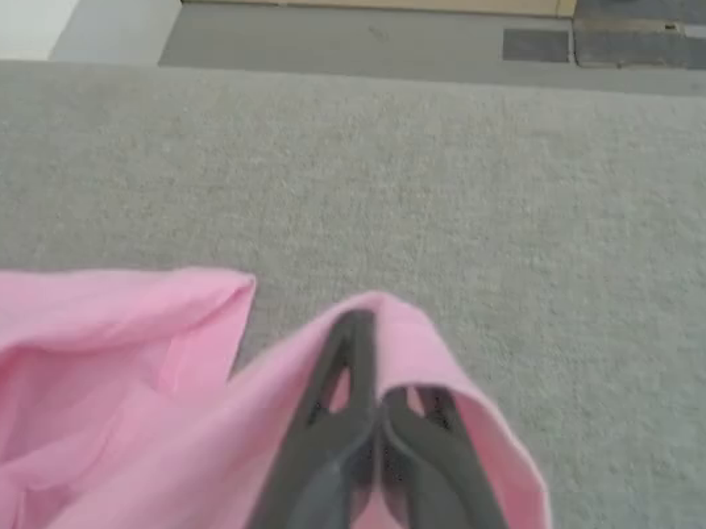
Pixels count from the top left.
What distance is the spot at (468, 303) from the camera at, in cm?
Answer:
It's roughly 18.8 cm from the lens.
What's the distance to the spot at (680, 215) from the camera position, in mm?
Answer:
It's roughly 201 mm from the lens.
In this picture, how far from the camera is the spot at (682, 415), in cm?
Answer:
About 16.6 cm from the camera.
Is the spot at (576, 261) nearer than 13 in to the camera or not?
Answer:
yes
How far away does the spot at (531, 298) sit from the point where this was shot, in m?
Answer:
The camera is 0.187 m from the spot at (531, 298).
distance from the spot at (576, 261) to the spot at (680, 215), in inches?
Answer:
They're about 1.5 in apart.
